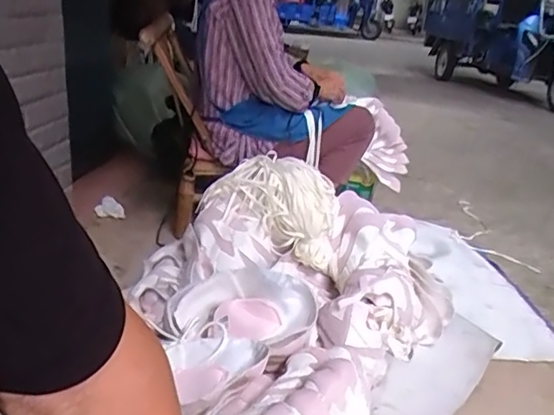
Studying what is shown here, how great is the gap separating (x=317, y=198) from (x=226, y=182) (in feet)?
0.657

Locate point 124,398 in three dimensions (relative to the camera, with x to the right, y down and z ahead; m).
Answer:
(-0.077, 0.096, 0.275)

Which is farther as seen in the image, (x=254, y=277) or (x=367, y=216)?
(x=367, y=216)

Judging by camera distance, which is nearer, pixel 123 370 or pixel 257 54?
pixel 123 370

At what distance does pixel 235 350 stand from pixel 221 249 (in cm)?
38.1

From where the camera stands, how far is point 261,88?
1.375 meters

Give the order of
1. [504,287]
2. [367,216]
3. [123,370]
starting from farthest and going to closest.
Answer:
[504,287], [367,216], [123,370]

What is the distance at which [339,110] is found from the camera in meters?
1.463

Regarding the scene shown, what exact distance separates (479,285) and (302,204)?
0.652 meters

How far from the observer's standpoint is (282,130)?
1.449 metres

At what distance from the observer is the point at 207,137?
1.476 m

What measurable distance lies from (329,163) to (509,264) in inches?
26.39

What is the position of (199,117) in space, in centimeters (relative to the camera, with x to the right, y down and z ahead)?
(-20.7, -24.1, 147.0)

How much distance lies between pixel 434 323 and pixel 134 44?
2.100 m

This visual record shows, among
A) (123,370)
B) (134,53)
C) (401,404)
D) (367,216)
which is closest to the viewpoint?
(123,370)

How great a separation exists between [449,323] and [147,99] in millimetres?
1260

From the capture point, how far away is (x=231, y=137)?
1446 millimetres

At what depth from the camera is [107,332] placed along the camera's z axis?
10.85 inches

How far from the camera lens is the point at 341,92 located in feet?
4.959

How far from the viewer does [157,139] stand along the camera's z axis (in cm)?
166.6

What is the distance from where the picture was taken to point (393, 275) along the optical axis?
1105mm

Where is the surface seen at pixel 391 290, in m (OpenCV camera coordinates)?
(0.224, 0.162, 1.072)
